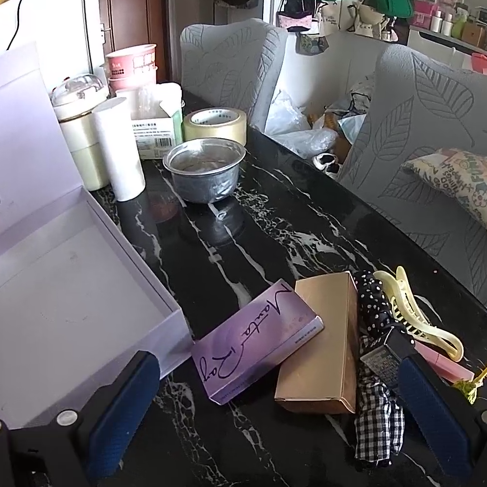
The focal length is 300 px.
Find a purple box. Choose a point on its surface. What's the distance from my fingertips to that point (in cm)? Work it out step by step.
Where the fingertips would meet: at (275, 346), depth: about 13.1 cm
Purple box: at (262, 335), depth: about 19.4 cm
Forward = object depth - fingertip depth = 19.4 - 13.1 = 6.3 cm
Right of the fingertips: about -0.9 cm
Down from the fingertips: about 0.9 cm
Distance = sqrt(forward^2 + right^2 + down^2) = sqrt(6.3^2 + (-0.9)^2 + 0.9^2) = 6.4 cm
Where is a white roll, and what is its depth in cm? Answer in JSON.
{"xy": [109, 116], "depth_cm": 26.9}
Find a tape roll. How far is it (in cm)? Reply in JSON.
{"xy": [234, 118], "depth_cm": 44.7}
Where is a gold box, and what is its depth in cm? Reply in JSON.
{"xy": [316, 381], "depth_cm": 17.5}
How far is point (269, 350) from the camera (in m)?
0.184
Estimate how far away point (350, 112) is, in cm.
169.9
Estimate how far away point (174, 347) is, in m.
0.201
